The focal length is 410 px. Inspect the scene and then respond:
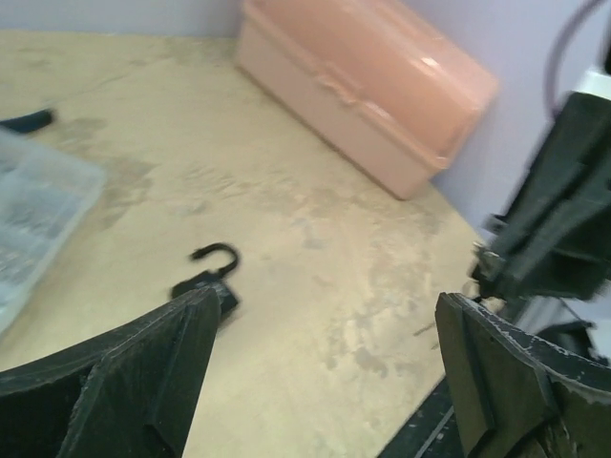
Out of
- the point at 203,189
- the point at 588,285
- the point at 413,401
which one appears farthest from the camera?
the point at 203,189

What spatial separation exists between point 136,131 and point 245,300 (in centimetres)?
27.3

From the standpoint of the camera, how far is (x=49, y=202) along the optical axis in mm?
407

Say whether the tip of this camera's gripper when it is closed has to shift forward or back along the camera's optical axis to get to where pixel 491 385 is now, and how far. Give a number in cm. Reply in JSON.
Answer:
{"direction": "back", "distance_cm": 5.7}

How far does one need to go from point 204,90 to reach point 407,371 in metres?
0.523

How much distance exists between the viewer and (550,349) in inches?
3.35

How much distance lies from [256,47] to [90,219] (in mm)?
406

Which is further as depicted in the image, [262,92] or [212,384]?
[262,92]

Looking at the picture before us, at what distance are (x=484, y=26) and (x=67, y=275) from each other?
72.4cm

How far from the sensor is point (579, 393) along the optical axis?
2.27 inches

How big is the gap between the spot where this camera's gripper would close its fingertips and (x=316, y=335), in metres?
0.351

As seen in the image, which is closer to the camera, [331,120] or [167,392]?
[167,392]

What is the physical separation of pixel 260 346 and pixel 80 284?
7.27 inches

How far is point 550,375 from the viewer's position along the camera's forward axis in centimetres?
7.0

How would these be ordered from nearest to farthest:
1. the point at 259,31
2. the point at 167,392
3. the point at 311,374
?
the point at 167,392 < the point at 311,374 < the point at 259,31

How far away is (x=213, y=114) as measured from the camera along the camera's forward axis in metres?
0.647

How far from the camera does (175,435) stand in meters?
0.115

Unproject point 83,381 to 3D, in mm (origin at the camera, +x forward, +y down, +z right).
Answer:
(76, 27, -39)

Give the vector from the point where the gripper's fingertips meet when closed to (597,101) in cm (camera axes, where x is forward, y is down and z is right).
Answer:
(5.2, -9.3, 14.6)

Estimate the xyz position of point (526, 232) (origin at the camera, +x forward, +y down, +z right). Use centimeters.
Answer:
(17.9, 0.2, 10.2)

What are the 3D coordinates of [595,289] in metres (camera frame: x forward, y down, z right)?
(0.200, 0.032, 0.153)

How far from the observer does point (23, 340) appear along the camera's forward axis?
0.368 meters

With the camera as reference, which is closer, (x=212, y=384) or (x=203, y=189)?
(x=212, y=384)

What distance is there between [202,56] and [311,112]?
214 millimetres

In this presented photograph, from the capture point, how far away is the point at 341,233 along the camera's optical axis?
607mm

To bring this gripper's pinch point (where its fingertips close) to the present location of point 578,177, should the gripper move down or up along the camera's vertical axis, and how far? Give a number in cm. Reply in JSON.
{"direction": "up", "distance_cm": 5.1}

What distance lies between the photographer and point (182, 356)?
0.389 feet
